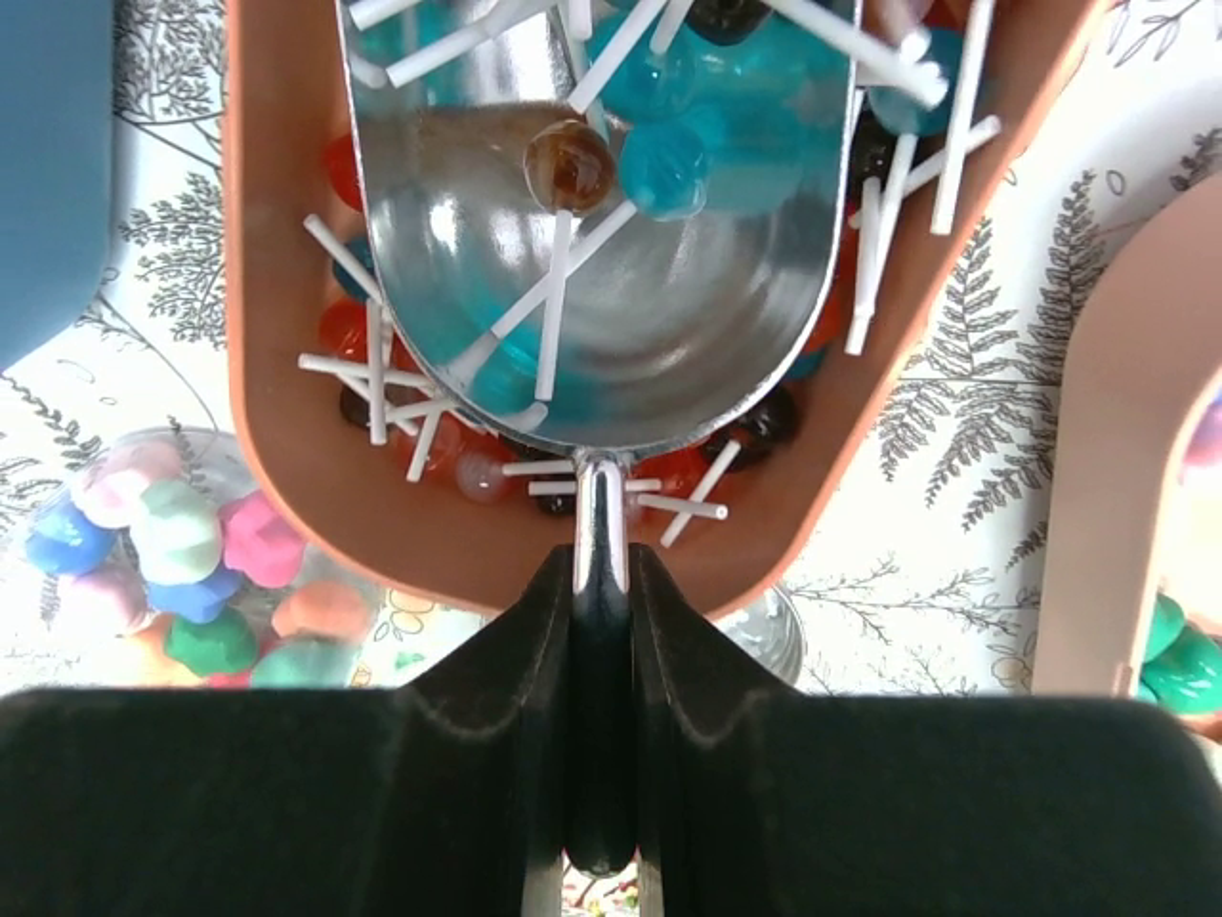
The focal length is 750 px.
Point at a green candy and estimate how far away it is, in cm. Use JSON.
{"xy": [218, 648], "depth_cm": 19.8}
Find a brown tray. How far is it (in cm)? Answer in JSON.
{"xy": [413, 535], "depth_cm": 15.3}
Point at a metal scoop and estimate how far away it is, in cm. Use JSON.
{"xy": [690, 316], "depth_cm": 11.6}
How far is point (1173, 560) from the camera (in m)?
0.173
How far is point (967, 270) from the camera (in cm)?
14.6
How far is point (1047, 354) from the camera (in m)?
0.154
